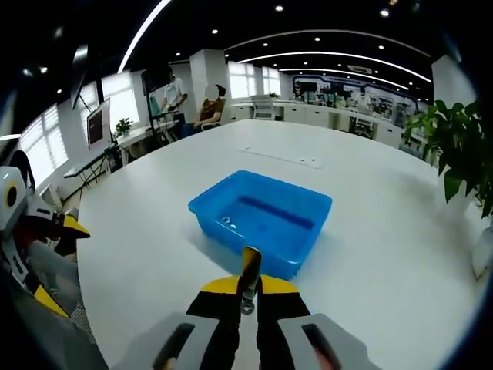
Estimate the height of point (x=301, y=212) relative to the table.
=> 17 mm
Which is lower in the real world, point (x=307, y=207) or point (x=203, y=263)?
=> point (x=203, y=263)
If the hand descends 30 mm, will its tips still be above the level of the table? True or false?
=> true
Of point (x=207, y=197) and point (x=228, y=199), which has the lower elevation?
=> point (x=228, y=199)
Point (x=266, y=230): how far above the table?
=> 0 mm
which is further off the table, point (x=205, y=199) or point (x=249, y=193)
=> point (x=205, y=199)
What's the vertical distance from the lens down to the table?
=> 181 mm
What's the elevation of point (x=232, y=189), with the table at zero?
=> 30 mm
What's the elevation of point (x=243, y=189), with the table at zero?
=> 22 mm
